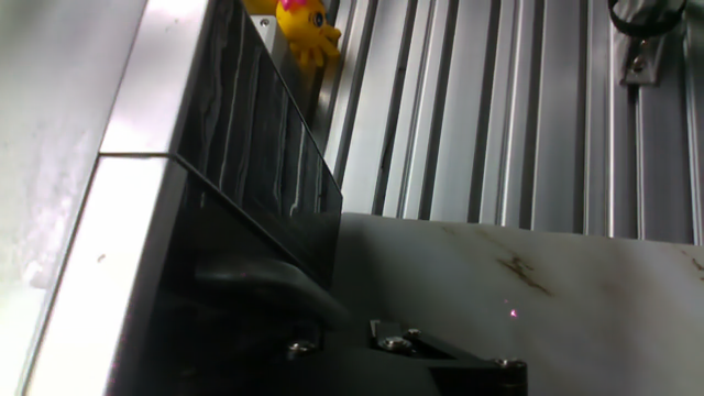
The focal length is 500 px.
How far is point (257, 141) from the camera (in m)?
0.224
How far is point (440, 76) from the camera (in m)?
0.463
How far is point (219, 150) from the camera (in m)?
0.188
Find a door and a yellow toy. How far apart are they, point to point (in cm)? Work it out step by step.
Door: at (259, 188), depth ≈ 22.7 cm
Yellow toy: at (299, 25), depth ≈ 44.9 cm
Gap across the image ≈ 14.9 cm
Depth gap = 44.9 - 22.7 = 22.2 cm
Distance = √(gap across the image² + depth gap²) = √(14.9² + 22.2²) = 26.7 cm
